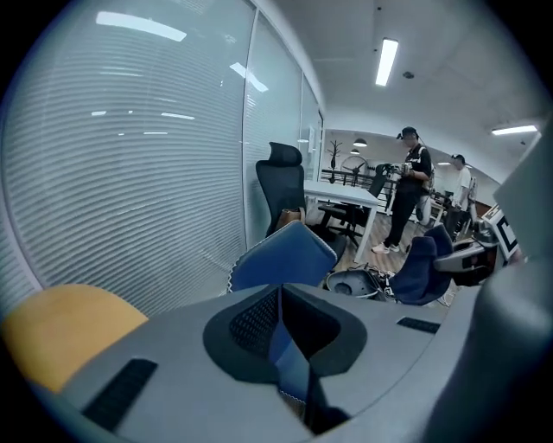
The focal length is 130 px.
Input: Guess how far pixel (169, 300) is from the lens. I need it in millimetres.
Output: The camera is 477 mm from pixel (169, 300).
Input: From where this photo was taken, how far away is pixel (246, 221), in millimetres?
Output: Somewhere near 937 mm.
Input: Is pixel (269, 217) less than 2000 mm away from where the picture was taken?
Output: yes
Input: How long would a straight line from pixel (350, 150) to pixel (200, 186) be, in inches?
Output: That's roughly 175 in.
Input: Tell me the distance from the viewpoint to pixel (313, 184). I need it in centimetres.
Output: I'd say 167 cm.
